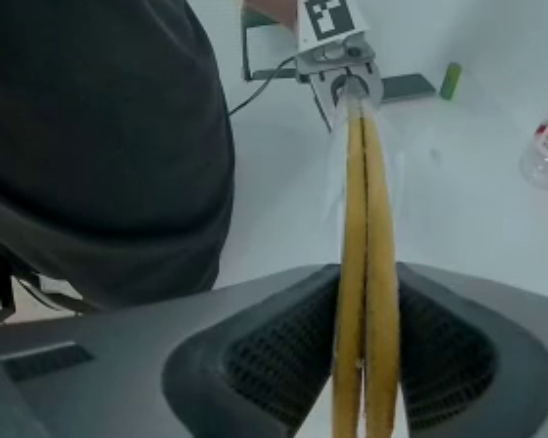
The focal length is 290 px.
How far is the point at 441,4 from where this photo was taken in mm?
542

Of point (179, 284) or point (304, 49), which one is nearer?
point (304, 49)

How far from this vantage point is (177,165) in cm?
27.1

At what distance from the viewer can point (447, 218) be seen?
0.385m

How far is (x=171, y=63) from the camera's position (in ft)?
0.704

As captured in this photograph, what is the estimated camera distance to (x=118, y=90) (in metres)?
0.198

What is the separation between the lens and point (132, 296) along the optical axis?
0.315m

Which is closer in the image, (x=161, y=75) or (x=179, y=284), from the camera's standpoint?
(x=161, y=75)

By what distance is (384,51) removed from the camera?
0.911 metres

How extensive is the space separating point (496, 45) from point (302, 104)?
44.8 cm

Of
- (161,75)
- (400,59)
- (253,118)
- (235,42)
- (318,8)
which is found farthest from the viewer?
(235,42)

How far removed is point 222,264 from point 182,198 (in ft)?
0.438

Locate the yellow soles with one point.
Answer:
[366, 251]

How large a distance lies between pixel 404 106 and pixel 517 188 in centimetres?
27.4

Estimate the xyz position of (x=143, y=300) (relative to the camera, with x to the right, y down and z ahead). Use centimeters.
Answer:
(-13.6, 8.8, 32.9)

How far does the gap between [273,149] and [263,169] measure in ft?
0.144

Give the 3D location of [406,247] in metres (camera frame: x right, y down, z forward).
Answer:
(0.168, 0.044, 0.372)

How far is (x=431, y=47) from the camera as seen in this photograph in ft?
2.141
